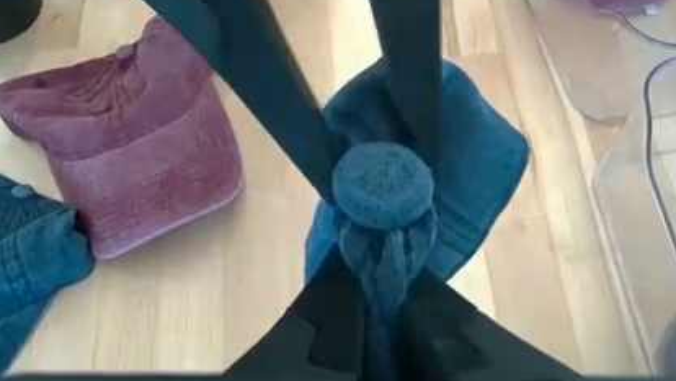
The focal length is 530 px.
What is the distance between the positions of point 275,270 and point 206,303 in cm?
5.5

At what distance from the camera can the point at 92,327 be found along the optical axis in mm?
377

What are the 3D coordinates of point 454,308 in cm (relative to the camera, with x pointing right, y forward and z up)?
(1.7, 7.7, -1.7)

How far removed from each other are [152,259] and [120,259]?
0.085 ft

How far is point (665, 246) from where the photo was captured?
38.1 cm

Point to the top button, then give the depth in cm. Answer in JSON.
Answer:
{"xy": [384, 185], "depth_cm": 9.4}

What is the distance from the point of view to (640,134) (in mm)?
415

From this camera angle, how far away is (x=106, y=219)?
0.371 m

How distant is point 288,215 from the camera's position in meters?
0.405

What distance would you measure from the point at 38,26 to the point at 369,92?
50.9 cm

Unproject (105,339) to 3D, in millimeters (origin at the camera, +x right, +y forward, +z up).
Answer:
(-168, 374, -107)

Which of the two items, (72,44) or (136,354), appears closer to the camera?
(136,354)

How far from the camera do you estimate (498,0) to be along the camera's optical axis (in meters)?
0.477

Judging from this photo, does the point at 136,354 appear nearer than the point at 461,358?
No

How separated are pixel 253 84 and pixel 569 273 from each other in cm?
33.9

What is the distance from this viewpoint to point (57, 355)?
37.0 centimetres

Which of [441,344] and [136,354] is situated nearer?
[441,344]

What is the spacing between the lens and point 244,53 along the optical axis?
0.310ft
